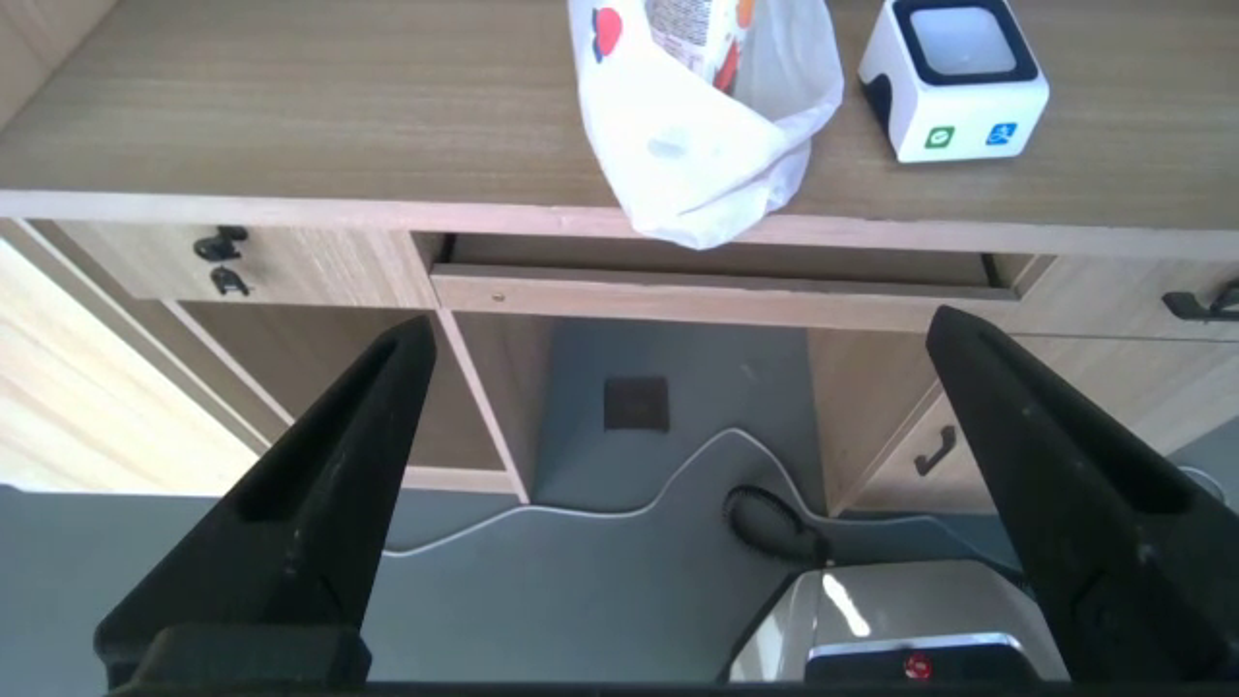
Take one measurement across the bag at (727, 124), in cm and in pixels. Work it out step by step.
Actual span: about 15.2 cm
Edges: (585, 124), (823, 124)
Span in pixels = 823 - 585 = 238 px
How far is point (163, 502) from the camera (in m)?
1.025
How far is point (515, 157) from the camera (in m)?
0.455
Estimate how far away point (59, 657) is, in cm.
90.5
